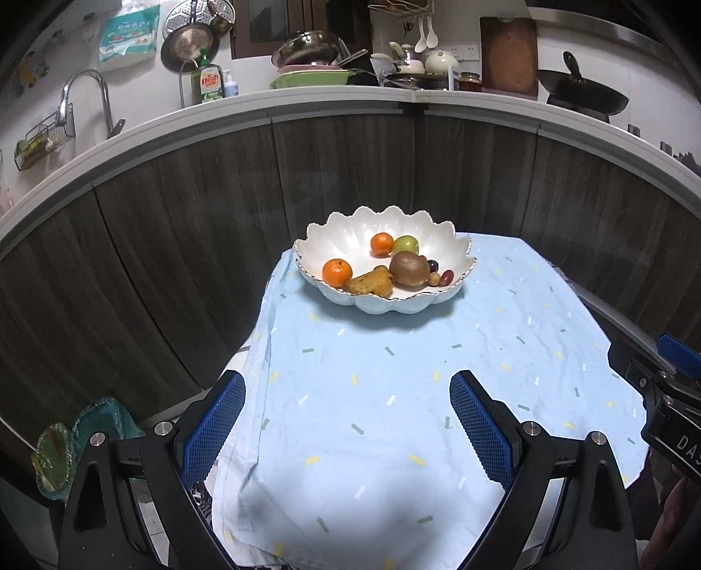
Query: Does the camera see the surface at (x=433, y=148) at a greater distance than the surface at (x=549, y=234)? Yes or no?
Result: Yes.
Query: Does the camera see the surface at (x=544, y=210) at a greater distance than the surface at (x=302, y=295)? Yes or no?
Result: Yes.
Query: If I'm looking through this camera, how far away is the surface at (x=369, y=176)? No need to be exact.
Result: 0.69 metres.
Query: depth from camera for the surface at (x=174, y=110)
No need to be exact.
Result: 0.60 metres.
